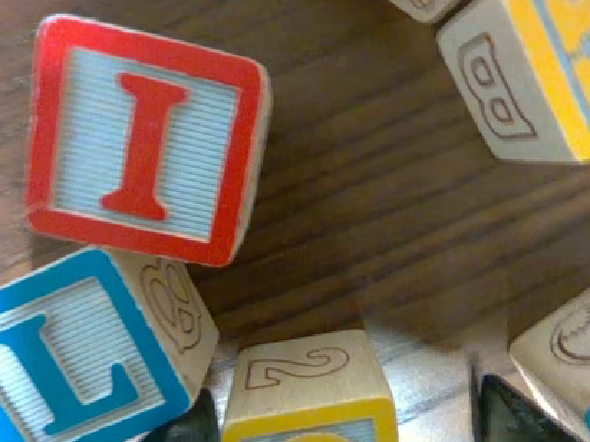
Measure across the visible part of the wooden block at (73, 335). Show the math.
Actual size ≈ 2.9 cm
Opposite edges: (42, 269), (122, 439)
Size in the image = √((122 − 42)² + (439 − 269)²) = 188 px
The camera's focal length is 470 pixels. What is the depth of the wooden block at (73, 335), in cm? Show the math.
Depth = focal length × actual size ÷ size in the image = 470 × 2.9 ÷ 188 = 7.2 cm
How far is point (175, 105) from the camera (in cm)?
6.4
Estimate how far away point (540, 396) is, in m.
0.108
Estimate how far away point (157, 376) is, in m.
0.073
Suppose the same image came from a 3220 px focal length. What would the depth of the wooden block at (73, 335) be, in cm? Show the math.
Depth = focal length × actual size ÷ size in the image = 3220 × 2.9 ÷ 188 = 49.7 cm
